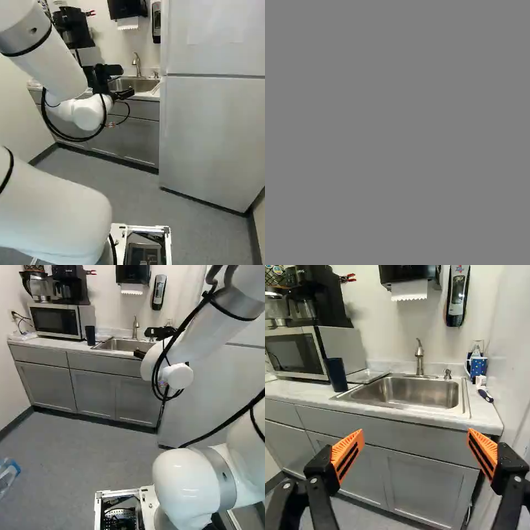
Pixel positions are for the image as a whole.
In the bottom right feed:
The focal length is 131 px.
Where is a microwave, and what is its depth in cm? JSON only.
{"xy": [292, 353], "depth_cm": 75.6}
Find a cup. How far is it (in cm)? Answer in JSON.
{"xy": [336, 376], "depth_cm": 63.8}
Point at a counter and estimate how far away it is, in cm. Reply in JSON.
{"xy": [282, 390], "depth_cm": 72.1}
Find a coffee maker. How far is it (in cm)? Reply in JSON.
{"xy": [323, 298], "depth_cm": 72.1}
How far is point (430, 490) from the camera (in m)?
0.631
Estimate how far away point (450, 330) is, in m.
0.849
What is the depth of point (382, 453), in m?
0.613
